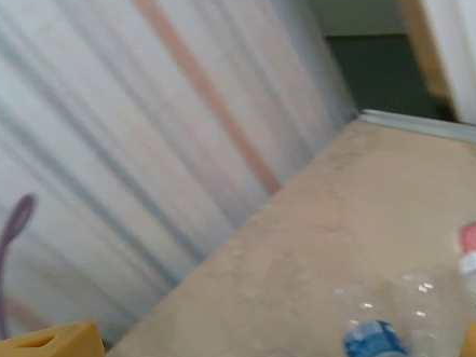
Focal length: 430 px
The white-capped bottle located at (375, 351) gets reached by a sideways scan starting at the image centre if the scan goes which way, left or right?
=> right
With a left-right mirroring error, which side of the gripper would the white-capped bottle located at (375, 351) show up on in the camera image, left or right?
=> left
